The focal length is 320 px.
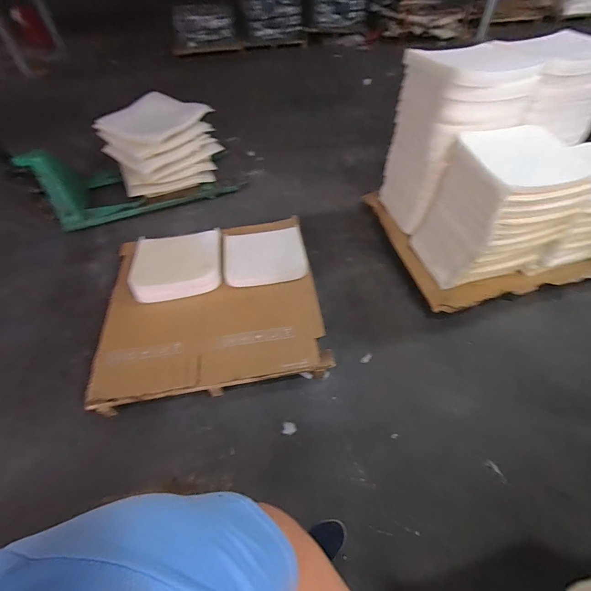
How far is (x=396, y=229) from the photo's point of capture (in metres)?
2.01

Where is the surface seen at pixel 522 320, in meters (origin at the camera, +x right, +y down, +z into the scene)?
(1.188, 0.130, 1.688)

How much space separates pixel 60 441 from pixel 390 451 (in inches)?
53.98

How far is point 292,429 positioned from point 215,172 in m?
2.11

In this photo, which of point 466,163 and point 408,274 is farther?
point 408,274

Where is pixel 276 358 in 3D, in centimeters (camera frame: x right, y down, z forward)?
(-9.0, 29.8, 153.0)

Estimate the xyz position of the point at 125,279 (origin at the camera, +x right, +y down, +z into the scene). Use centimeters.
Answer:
(-95.1, -8.8, 180.5)

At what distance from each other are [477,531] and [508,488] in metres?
0.22

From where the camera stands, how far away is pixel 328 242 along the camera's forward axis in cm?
219.4

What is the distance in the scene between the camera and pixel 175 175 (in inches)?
94.37

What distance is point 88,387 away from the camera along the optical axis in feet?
4.81

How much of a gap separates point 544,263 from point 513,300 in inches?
9.60

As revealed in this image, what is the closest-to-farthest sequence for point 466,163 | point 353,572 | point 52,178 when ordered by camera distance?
1. point 353,572
2. point 466,163
3. point 52,178

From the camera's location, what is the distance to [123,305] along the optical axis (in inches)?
66.42

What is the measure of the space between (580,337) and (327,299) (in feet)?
4.36

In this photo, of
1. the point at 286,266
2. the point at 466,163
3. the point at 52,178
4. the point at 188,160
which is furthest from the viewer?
the point at 188,160

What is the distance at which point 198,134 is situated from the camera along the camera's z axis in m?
2.37

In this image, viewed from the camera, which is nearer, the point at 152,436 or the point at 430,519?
the point at 430,519

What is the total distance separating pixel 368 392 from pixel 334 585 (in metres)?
1.25

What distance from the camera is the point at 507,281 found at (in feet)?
5.63

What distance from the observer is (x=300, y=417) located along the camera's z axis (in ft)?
4.77

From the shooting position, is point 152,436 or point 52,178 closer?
point 152,436

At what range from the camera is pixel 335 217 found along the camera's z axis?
88.27 inches
